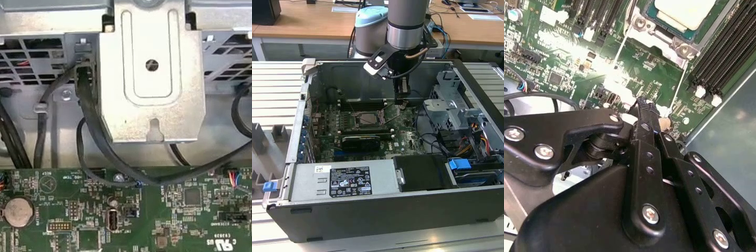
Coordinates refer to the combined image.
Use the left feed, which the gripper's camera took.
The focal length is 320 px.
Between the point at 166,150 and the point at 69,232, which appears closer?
the point at 69,232

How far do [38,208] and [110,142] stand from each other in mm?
96

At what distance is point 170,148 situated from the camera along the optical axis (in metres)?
0.248

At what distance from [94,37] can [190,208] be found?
0.451ft

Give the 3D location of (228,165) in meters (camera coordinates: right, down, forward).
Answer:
(0.070, 0.028, 0.235)

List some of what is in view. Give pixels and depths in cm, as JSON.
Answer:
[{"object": "green motherboard", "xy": [84, 229], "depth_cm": 21.8}, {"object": "metal drive cage", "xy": [153, 63], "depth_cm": 15.8}]

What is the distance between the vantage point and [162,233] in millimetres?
225

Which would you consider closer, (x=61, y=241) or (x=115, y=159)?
(x=115, y=159)

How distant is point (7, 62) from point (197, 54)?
4.21 inches

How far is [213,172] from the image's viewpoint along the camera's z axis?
0.775 ft

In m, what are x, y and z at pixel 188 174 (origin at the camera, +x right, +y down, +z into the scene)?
(0.041, 0.033, 0.225)

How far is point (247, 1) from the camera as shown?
0.168 m

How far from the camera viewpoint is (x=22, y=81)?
0.739 ft

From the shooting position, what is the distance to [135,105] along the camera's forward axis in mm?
152

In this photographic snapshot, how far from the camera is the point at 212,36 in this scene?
0.171 m

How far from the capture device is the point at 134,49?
0.156 m

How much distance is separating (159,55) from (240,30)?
4.3cm
